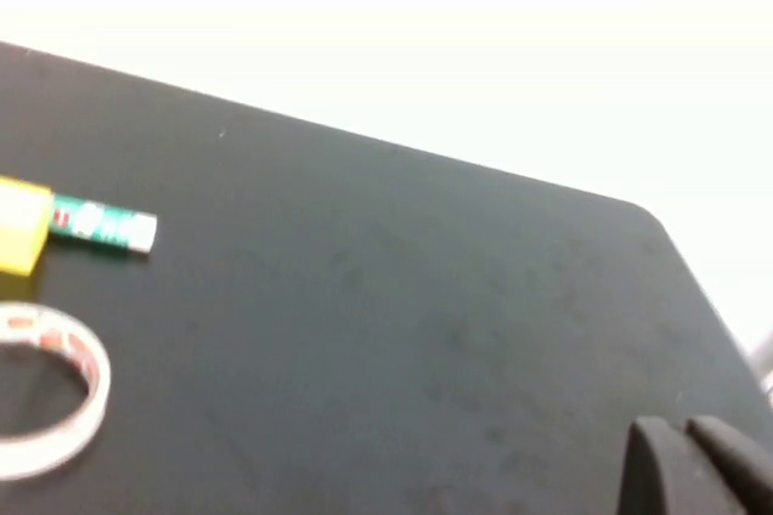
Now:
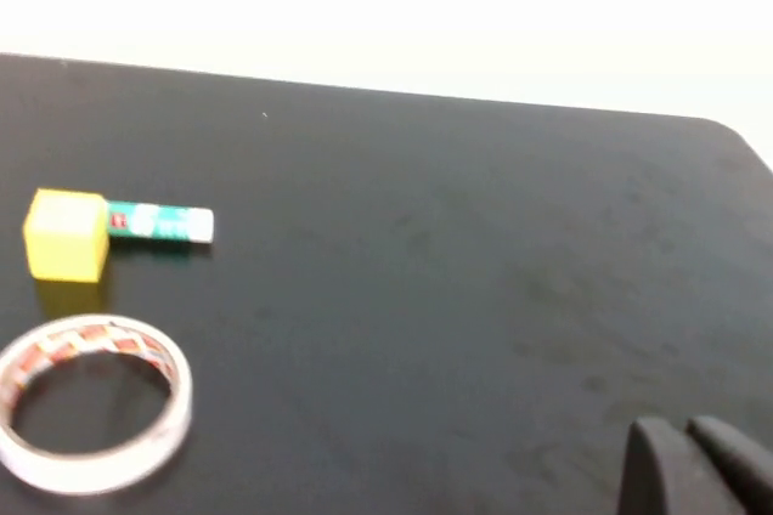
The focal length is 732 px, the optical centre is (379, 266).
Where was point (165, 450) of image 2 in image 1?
[74, 445]
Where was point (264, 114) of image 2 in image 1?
[221, 134]
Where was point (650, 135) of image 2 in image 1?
[581, 210]
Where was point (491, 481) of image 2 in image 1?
[386, 514]
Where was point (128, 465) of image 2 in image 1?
[35, 456]
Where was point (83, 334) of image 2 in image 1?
[10, 322]
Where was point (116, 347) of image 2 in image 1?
[39, 341]
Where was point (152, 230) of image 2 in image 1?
[93, 231]
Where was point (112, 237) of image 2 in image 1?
[51, 233]
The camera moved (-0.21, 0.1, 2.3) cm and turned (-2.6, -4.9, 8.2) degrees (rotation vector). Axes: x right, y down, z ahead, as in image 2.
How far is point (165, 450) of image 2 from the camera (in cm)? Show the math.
In image 1: (74, 445)
Lens distortion: small
Corrected for the turn = (74, 445) rotated by (2.6, 4.9, -8.2) degrees = (173, 441)
Disparity in y = 441 - 450 = -9 px, too small to triangulate
Depth: about 35.3 cm
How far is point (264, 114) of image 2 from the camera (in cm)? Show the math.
In image 1: (221, 134)
Lens distortion: small
Corrected for the turn = (221, 134) rotated by (2.6, 4.9, -8.2) degrees = (265, 121)
Disparity in y = 121 - 114 = 7 px, too small to triangulate
Depth: about 61.5 cm
